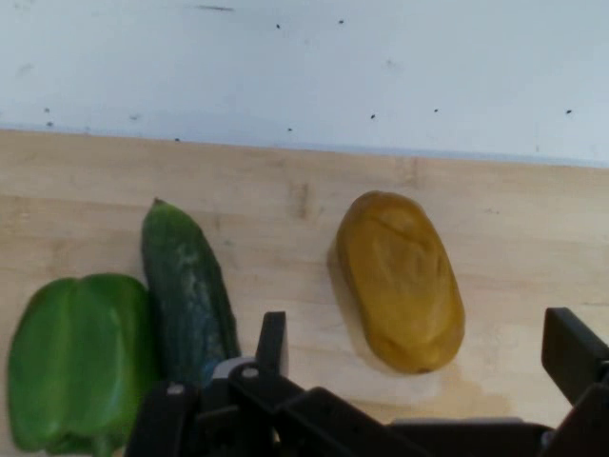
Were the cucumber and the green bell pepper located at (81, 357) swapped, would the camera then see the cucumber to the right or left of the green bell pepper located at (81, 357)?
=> left
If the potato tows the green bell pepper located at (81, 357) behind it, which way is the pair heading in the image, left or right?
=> right
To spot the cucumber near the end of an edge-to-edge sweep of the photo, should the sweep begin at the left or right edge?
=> right
